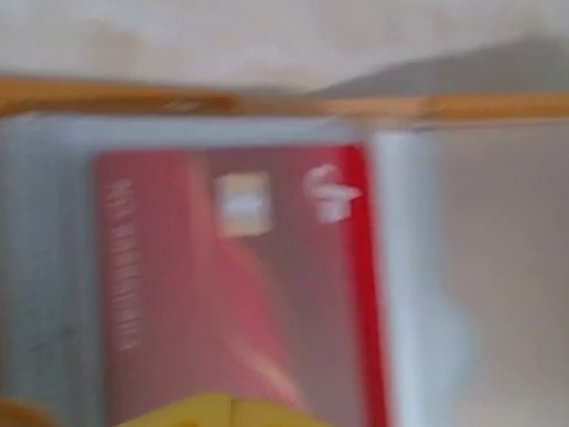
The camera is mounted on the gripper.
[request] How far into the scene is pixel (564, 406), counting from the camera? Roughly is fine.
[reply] Approximately 0.16 m.
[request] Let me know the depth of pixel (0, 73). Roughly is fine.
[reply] 0.13 m or so.
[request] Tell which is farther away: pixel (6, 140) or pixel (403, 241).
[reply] Pixel (403, 241), it's more distant.
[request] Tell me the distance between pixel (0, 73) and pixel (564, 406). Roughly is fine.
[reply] Around 0.13 m.
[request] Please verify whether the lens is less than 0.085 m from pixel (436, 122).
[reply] No.
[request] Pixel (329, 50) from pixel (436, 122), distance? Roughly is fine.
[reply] About 0.03 m.
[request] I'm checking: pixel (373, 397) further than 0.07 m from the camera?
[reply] Yes.
